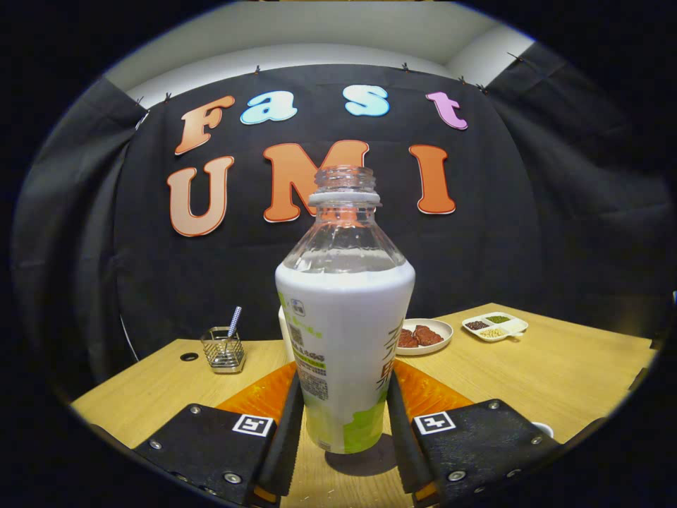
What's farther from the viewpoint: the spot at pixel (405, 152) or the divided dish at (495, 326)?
The farther one is the spot at pixel (405, 152).
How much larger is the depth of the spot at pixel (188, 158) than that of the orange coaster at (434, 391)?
21.7 inches behind.
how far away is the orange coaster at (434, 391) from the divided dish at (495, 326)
approx 19.4 inches
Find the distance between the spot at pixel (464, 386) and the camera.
The camera is 10.9 inches from the spot at pixel (464, 386).
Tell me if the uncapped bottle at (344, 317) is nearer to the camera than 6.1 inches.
Yes.
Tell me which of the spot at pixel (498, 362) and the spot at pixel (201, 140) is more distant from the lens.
The spot at pixel (201, 140) is further.
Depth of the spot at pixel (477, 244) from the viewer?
The spot at pixel (477, 244) sits about 28.6 inches away.
